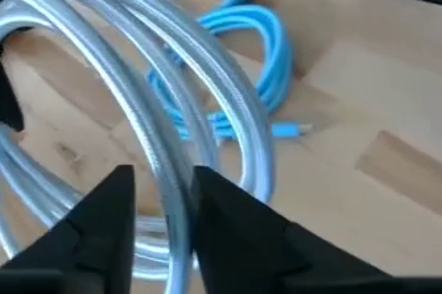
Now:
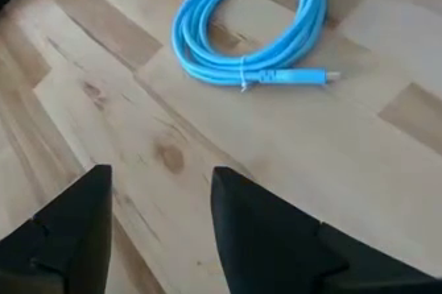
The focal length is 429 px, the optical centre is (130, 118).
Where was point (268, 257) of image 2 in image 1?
on the gripper
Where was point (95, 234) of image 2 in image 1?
on the gripper
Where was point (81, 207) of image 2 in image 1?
on the gripper
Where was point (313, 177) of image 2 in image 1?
hidden
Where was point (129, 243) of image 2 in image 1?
out of view
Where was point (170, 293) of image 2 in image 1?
out of view
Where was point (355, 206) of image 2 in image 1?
hidden
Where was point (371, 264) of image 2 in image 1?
on the gripper
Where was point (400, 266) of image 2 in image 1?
on the gripper
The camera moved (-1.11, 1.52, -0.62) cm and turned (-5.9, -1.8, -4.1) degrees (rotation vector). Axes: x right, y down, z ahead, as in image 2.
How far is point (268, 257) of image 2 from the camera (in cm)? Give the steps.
Same point in image 1: it moves with the camera, so can't triangulate
Estimated depth ≈ 7.9 cm
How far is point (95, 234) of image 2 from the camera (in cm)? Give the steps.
Same point in image 1: it moves with the camera, so can't triangulate
Estimated depth ≈ 8.0 cm
